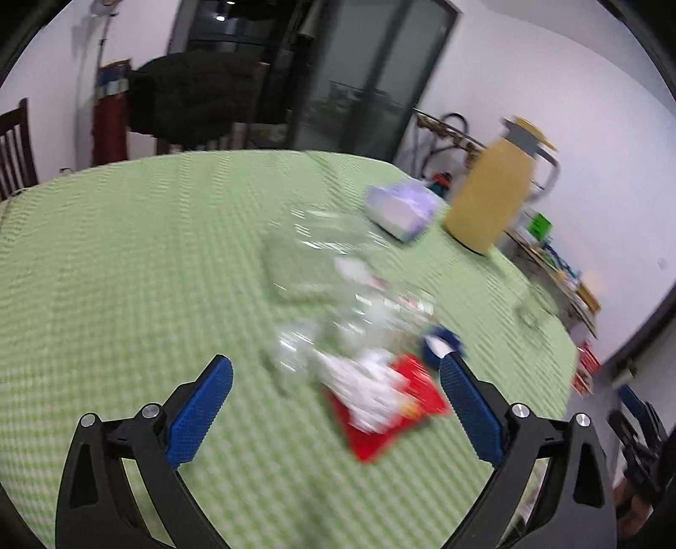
| pixel [398, 280] range from camera | 353 millimetres. |
| pixel [273, 340] or pixel [273, 104] in front | Pixel [273, 340]. |
| lens-to-pixel [304, 230] distance | 264 millimetres. |
| depth margin pixel [445, 156] over pixel [200, 331] | 2167 millimetres. |
